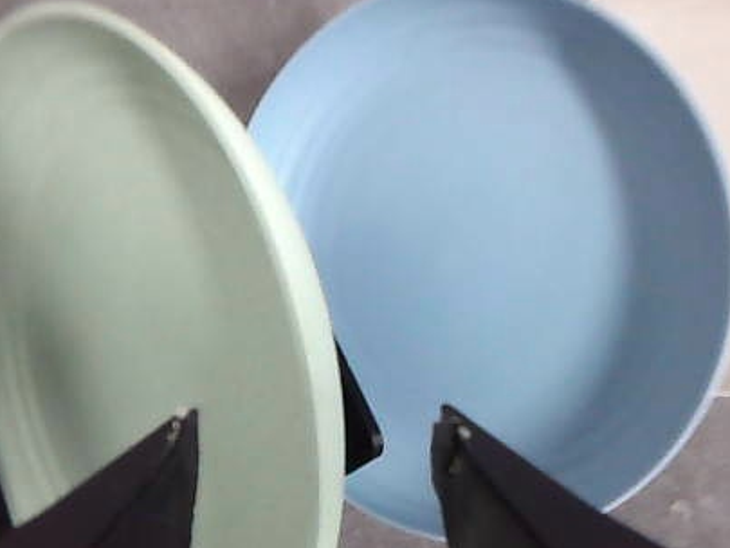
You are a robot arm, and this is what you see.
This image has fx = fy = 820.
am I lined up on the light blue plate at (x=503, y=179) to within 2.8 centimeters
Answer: No
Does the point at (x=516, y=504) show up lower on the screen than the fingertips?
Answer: Yes
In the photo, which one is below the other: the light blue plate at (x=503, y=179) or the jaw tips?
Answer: The jaw tips
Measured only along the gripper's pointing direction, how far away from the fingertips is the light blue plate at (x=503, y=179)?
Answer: Roughly 175 millimeters
